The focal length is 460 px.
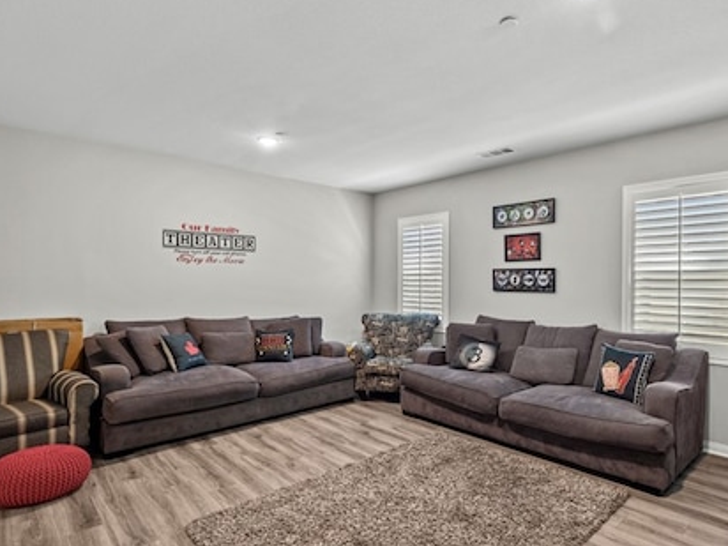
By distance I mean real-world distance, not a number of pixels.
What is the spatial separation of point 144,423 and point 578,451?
10.7 feet

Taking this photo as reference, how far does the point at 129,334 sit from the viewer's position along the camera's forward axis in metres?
4.32

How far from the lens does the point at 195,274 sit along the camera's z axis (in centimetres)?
514

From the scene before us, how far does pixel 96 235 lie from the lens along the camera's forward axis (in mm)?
4556

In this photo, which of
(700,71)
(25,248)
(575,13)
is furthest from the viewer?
(25,248)

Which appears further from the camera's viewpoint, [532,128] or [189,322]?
[189,322]

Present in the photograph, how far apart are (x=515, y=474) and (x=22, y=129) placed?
4866mm

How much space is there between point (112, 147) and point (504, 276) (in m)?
4.16

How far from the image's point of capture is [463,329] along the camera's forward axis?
4.73 metres

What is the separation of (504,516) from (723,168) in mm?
3042

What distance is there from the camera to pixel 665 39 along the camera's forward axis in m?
2.30

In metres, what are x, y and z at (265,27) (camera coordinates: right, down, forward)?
(-0.48, -1.24, 2.38)

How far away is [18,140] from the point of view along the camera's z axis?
418 cm

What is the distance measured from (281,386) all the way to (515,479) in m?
2.32

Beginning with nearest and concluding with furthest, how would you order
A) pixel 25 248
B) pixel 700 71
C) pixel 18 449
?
1. pixel 700 71
2. pixel 18 449
3. pixel 25 248

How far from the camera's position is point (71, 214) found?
443 centimetres

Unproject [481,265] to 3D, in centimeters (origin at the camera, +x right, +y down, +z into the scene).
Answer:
(138, -8, 520)

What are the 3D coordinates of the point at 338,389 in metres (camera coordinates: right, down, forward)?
(-0.25, 1.26, 4.95)

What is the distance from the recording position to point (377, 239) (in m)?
6.66

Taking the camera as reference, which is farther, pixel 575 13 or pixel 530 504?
pixel 530 504

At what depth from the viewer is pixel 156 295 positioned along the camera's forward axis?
4.90 meters

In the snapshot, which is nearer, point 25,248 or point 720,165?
point 720,165

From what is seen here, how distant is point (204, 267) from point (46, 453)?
250 centimetres
